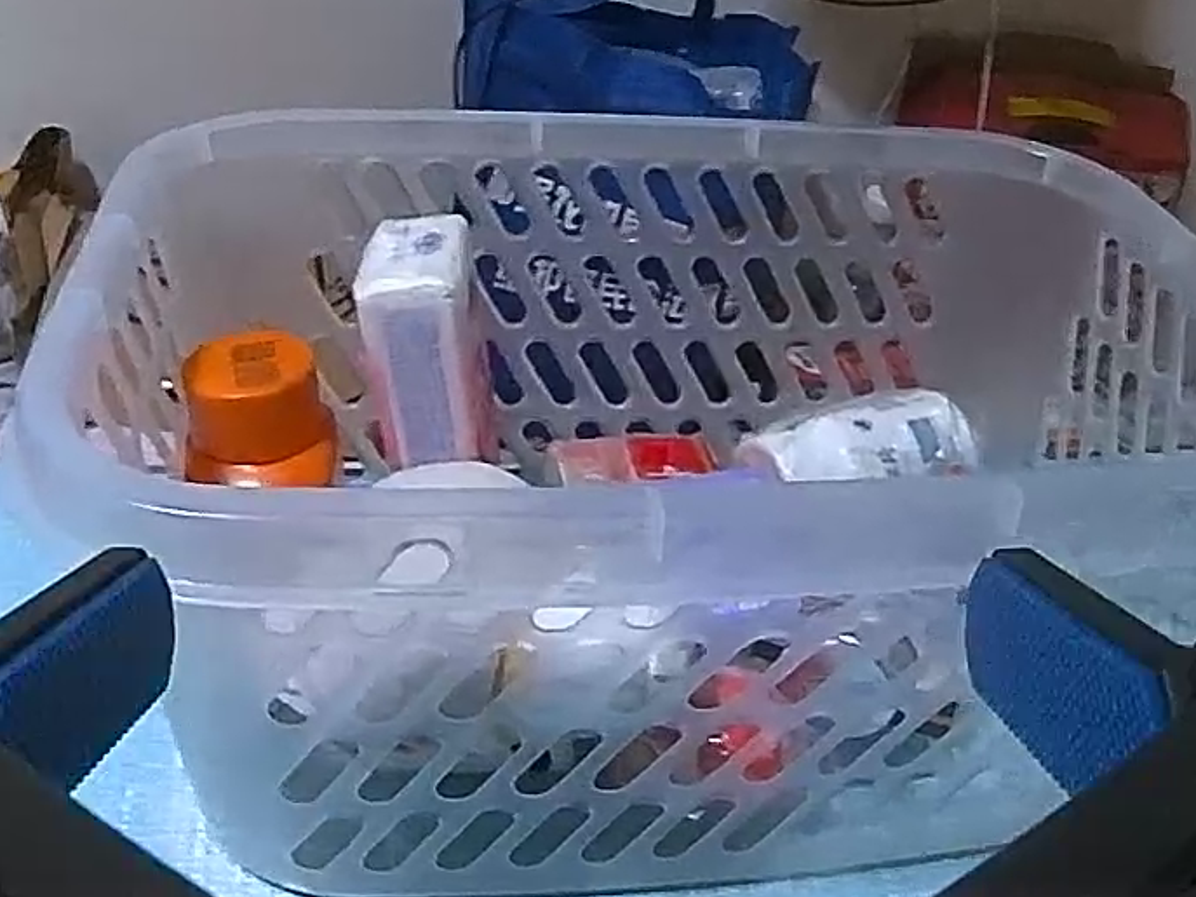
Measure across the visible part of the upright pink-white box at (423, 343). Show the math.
True span ~ 2.8 cm
Opposite edges: (363, 350), (477, 337)
Span in pixels = sqrt((477 - 363)**2 + (350 - 337)**2) = 115 px
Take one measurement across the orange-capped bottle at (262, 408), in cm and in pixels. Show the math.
True span ~ 3.4 cm
Opposite edges: (187, 408), (329, 408)
Span in pixels = 329 - 187 = 142 px
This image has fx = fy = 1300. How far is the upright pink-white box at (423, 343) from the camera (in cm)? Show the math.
Distance from the camera = focal length * true span / span in pixels = 1300 * 2.8 / 115 = 31.7 cm
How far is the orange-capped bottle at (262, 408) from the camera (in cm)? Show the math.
Distance from the camera = focal length * true span / span in pixels = 1300 * 3.4 / 142 = 31.1 cm
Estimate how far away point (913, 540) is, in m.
0.207
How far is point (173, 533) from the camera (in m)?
0.192
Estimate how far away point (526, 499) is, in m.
0.200
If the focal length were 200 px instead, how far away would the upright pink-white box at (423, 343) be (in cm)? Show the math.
Distance from the camera = focal length * true span / span in pixels = 200 * 2.8 / 115 = 4.9 cm
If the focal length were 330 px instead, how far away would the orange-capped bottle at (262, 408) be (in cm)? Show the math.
Distance from the camera = focal length * true span / span in pixels = 330 * 3.4 / 142 = 7.9 cm
